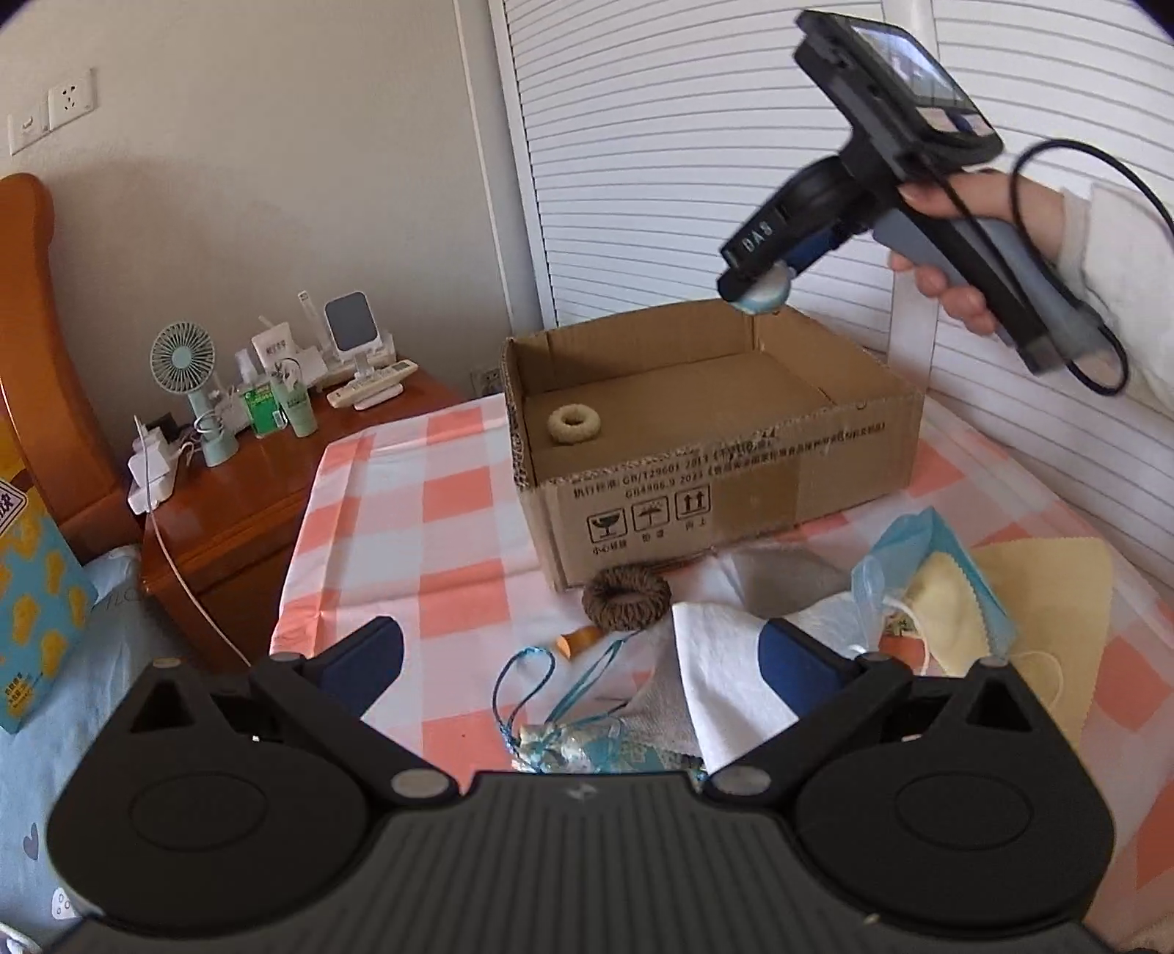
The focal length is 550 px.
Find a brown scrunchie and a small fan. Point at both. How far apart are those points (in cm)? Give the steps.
Brown scrunchie: pixel (626, 598), depth: about 30.0 cm
Small fan: pixel (183, 367), depth: about 59.9 cm
Offset across the image: about 62.1 cm
Depth offset = 59.9 - 30.0 = 29.9 cm
Straight-line distance = sqrt(offset across the image^2 + depth offset^2) = sqrt(62.1^2 + 29.9^2) = 68.9 cm
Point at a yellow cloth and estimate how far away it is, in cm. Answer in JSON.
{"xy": [1042, 602], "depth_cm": 22.1}
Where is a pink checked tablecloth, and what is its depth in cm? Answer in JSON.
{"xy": [411, 528], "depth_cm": 38.7}
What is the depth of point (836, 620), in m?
0.23
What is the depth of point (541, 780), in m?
0.06
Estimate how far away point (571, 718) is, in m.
0.25
